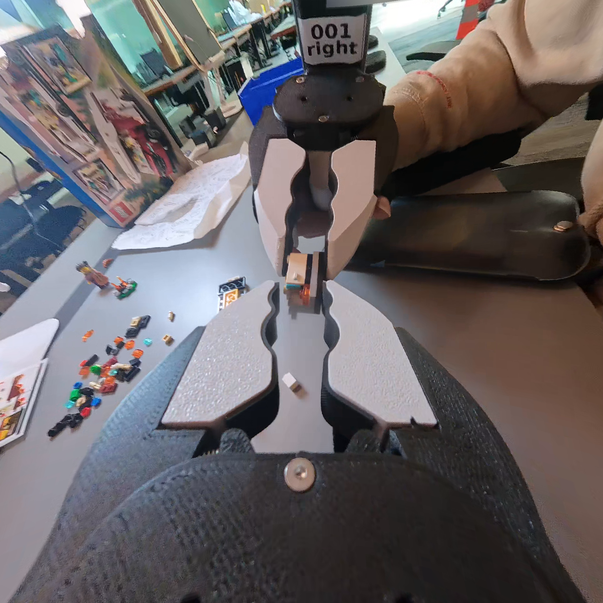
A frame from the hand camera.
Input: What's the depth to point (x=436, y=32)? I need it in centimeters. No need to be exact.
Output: 308 cm.
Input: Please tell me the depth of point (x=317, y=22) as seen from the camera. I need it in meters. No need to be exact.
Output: 0.15 m.
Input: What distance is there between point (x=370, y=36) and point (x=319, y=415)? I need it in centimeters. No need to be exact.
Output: 143 cm.
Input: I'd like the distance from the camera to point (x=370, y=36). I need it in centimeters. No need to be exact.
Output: 101 cm.
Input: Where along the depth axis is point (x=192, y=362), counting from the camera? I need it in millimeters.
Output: 79 mm.
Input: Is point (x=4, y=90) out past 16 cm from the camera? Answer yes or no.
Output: Yes.
